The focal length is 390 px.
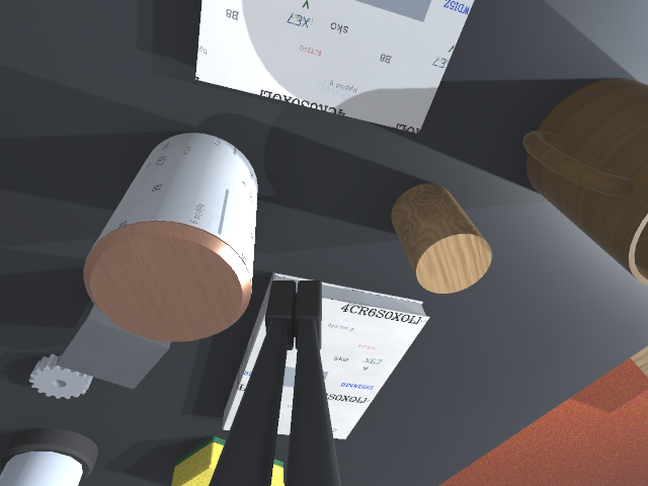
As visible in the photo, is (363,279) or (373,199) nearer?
(373,199)

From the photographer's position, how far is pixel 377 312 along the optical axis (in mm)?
333

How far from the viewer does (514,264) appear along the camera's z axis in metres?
0.346

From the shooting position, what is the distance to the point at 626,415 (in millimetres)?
2063

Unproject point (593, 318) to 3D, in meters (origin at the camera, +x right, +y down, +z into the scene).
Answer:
(0.277, 0.077, 0.403)

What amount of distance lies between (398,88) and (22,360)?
0.388m

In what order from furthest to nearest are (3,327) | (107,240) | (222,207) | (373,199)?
1. (3,327)
2. (373,199)
3. (222,207)
4. (107,240)

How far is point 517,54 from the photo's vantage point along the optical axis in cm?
24.1

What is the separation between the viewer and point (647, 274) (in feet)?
0.750

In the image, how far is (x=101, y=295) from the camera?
17.6cm

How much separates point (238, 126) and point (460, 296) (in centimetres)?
24.6

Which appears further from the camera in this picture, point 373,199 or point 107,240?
point 373,199

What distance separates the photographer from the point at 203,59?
211 millimetres

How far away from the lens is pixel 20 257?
288 mm

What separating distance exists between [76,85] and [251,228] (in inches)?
5.20

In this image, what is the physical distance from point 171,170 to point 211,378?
26.1 centimetres

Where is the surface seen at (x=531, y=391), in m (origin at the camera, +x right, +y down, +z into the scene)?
(0.250, 0.179, 0.473)
